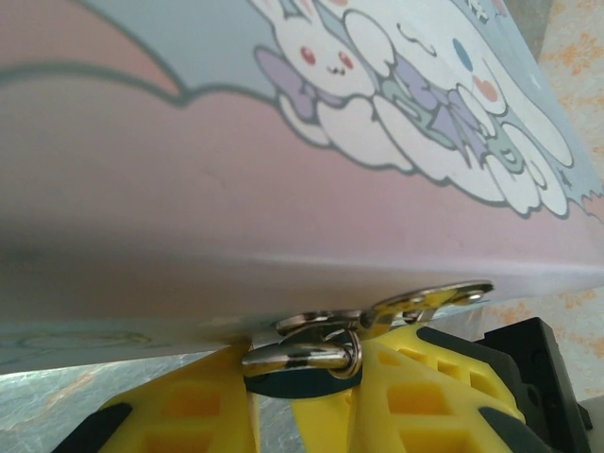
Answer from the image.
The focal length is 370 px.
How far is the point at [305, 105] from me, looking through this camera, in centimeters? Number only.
5.4
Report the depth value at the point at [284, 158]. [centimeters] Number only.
4.9
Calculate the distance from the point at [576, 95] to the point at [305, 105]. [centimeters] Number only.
68.5
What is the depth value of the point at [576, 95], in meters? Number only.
0.560
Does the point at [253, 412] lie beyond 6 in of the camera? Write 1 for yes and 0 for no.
0
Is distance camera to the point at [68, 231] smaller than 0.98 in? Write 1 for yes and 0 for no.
0
